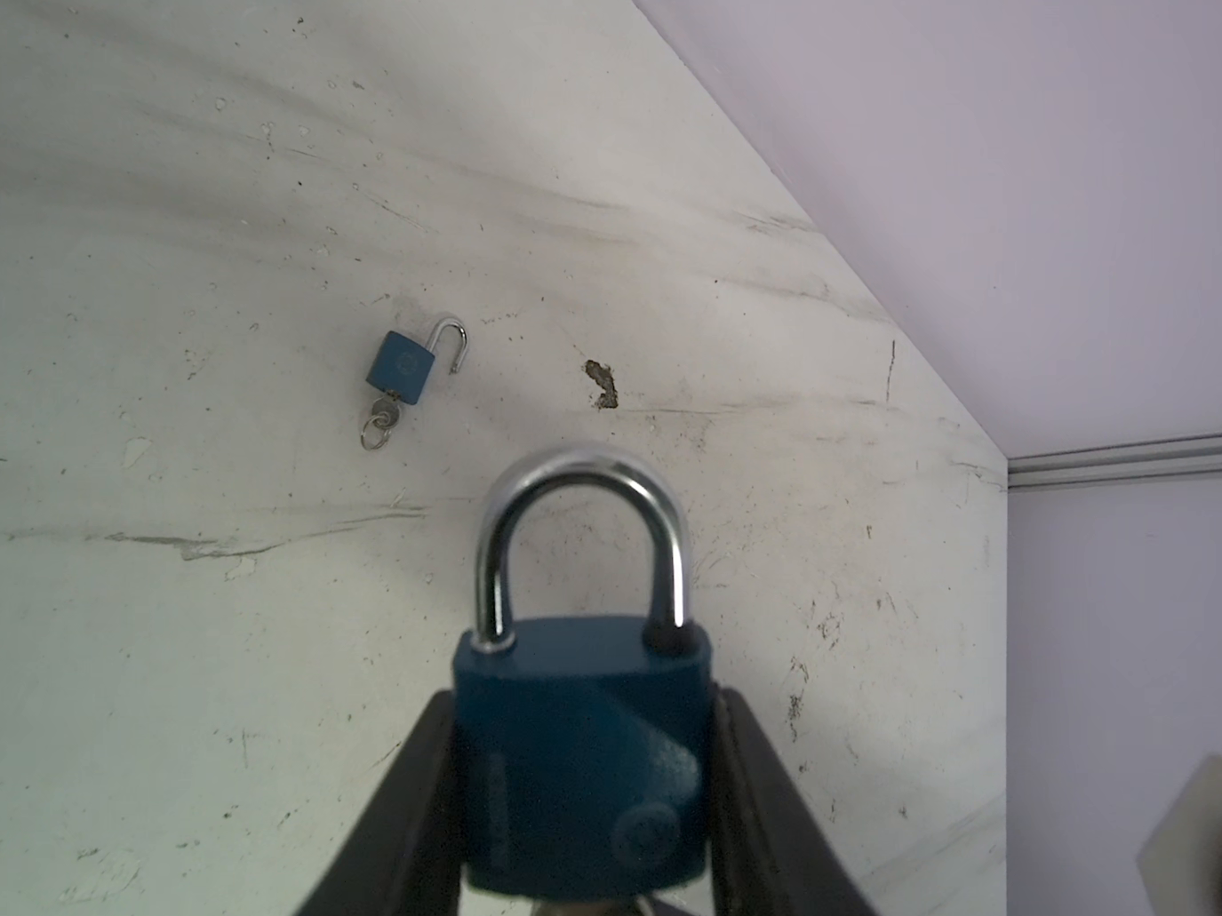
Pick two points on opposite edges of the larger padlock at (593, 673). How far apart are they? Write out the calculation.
True size ≈ 3.6 cm
Edge pixels: (454, 673), (709, 673)
Size in the image = 709 − 454 = 255 px
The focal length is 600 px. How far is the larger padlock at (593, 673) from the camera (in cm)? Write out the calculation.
Distance = focal length × true size / size in the image = 600 × 3.6 / 255 = 8.5 cm
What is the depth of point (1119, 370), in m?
0.602
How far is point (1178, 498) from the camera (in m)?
0.637
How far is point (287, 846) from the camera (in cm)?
22.5
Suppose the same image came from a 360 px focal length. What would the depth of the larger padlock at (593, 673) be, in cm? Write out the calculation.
Distance = focal length × true size / size in the image = 360 × 3.6 / 255 = 5.1 cm
